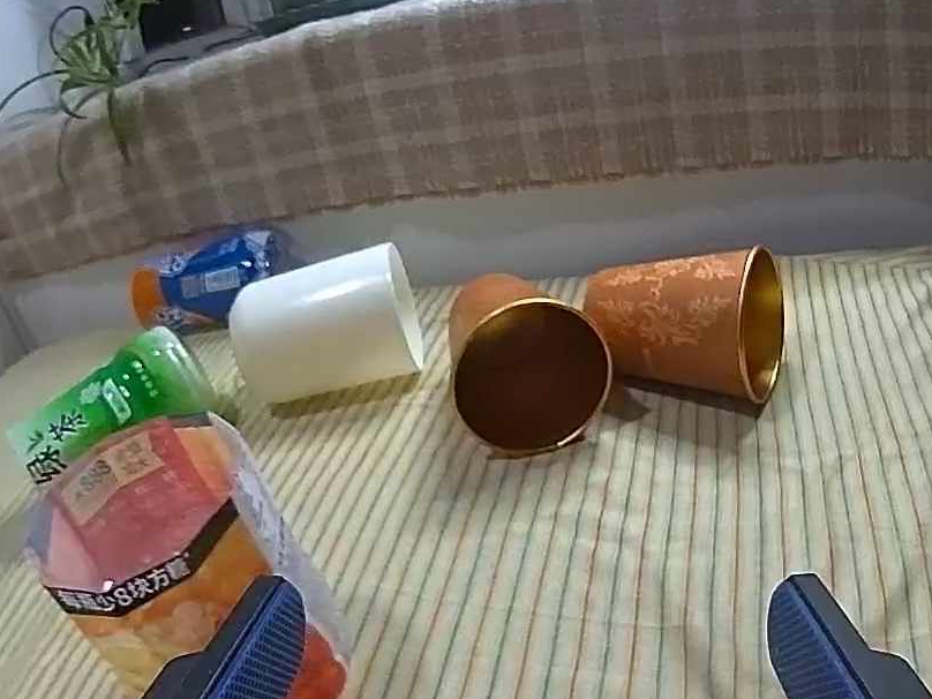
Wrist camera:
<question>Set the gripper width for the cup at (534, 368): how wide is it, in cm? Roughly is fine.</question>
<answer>7 cm</answer>
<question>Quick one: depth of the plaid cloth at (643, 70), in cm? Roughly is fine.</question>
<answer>41 cm</answer>
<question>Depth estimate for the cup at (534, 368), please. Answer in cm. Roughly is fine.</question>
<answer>33 cm</answer>
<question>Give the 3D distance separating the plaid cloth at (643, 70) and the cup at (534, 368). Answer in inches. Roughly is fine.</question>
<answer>8 in</answer>
